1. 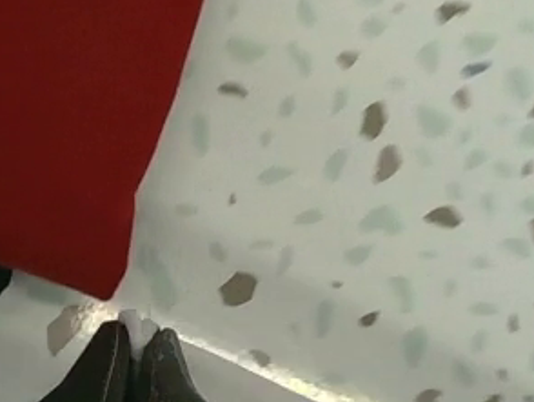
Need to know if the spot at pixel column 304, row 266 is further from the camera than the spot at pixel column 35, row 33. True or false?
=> true
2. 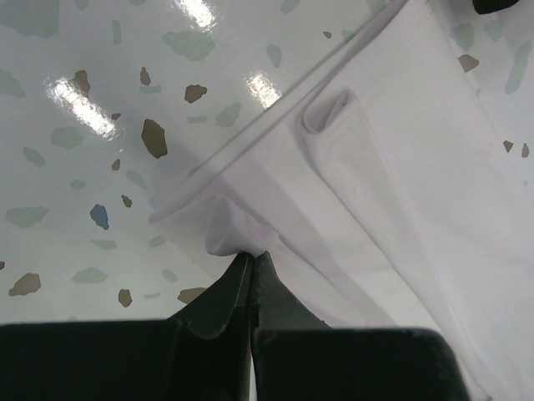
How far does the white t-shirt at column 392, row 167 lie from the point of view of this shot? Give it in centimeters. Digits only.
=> 21.5
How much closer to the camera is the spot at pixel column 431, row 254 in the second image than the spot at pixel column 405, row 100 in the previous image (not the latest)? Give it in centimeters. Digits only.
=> 12.7
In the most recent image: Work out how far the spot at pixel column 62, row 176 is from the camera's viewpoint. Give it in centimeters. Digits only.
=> 17.4
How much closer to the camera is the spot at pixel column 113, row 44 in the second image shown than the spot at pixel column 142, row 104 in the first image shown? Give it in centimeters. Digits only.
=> 9.8
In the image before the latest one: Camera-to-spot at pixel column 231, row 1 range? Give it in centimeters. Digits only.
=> 35.4
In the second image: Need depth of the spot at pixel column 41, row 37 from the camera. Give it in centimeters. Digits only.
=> 15.0
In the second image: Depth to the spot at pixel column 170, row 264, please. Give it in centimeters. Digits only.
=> 20.6
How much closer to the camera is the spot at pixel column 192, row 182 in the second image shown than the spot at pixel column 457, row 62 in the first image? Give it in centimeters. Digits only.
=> 20.3
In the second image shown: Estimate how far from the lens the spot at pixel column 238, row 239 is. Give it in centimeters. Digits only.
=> 14.0
